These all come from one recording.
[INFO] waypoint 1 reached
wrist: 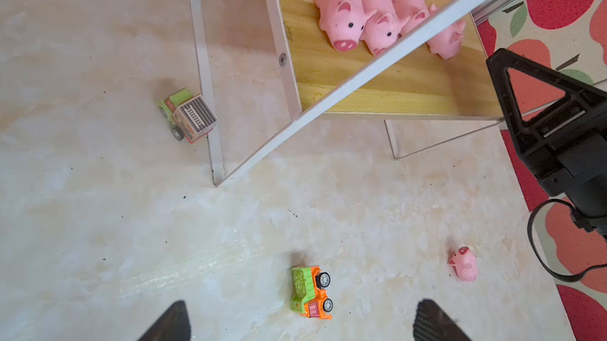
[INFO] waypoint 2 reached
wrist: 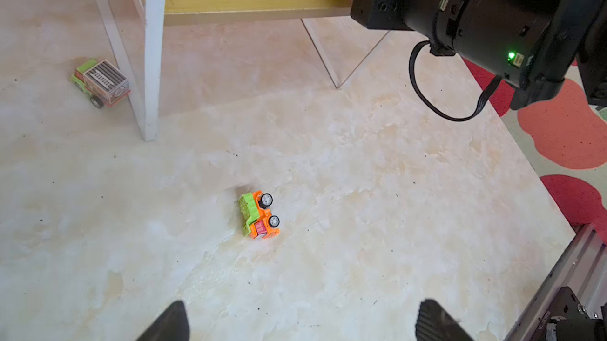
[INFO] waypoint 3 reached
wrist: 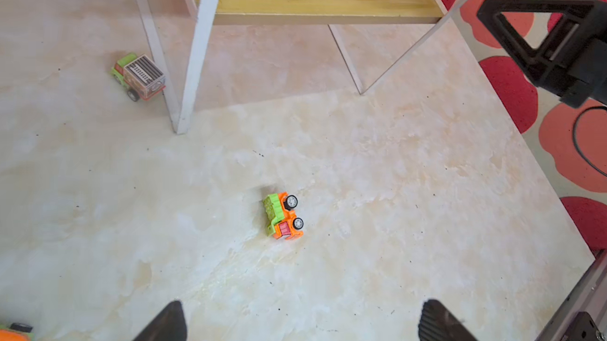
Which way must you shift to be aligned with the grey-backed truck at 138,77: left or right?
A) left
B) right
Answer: A
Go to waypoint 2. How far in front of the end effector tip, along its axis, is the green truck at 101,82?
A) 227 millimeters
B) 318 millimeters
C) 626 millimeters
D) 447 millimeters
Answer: A
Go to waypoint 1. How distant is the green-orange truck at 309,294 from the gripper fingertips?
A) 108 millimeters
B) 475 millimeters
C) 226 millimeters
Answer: C
